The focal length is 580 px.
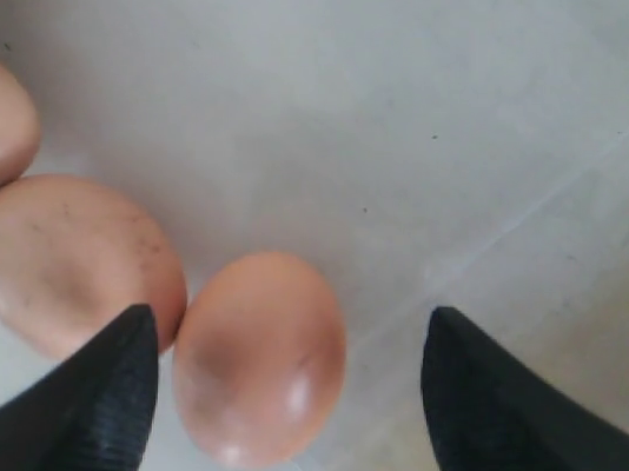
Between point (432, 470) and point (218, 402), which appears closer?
point (218, 402)

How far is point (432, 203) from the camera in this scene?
15.4 cm

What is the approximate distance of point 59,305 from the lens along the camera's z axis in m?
0.131

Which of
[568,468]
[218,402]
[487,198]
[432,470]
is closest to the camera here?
[568,468]

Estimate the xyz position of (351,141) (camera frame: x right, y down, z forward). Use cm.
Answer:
(1.0, -2.5, 15.2)

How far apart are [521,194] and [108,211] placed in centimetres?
10.2

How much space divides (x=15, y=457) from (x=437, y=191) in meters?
0.114

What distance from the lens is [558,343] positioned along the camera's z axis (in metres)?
0.161

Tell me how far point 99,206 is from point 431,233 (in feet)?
0.278

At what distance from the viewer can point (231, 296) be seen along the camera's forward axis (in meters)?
0.136

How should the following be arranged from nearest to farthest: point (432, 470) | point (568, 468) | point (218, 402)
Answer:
point (568, 468) → point (218, 402) → point (432, 470)

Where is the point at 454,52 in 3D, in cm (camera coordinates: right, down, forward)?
(3.5, -4.5, 14.2)

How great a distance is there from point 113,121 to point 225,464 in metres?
0.094

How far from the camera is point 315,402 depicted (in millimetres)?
134

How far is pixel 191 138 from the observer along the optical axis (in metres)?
0.159

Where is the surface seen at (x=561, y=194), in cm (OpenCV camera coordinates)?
(6.2, -1.0, 14.9)

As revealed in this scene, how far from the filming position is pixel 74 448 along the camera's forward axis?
0.260ft

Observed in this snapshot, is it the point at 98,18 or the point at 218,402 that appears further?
the point at 98,18

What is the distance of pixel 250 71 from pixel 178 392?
0.083 m

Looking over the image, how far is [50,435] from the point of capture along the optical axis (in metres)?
0.073

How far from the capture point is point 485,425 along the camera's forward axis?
92mm

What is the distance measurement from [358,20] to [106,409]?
0.105 meters

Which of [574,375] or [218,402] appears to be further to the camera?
[574,375]
